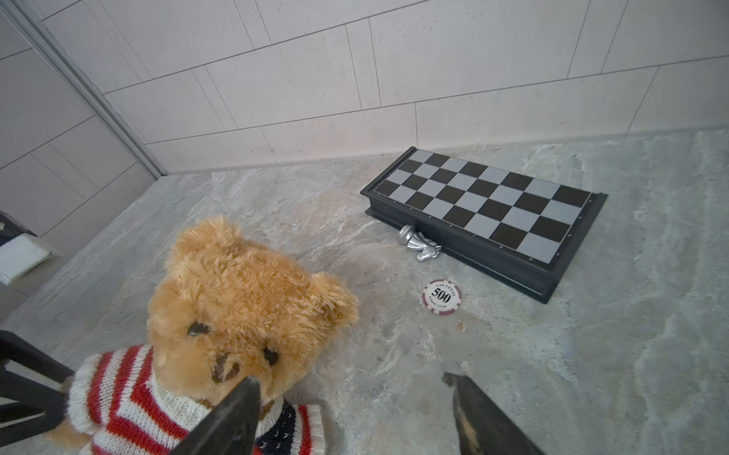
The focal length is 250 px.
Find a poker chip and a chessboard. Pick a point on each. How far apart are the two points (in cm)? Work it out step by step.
Poker chip: pixel (441, 292), depth ≈ 28.4 cm
Chessboard: pixel (510, 222), depth ≈ 27.7 cm
Offset in the image plane ≈ 10.3 cm
Depth offset = 28.4 - 27.7 = 0.7 cm
Straight-line distance = √(offset in the image plane² + depth offset²) = √(10.3² + 0.7²) = 10.3 cm
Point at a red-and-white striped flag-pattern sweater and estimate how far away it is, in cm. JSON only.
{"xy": [138, 419], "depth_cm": 16.6}
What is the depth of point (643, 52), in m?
0.328
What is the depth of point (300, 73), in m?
0.461
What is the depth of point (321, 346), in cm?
16.9
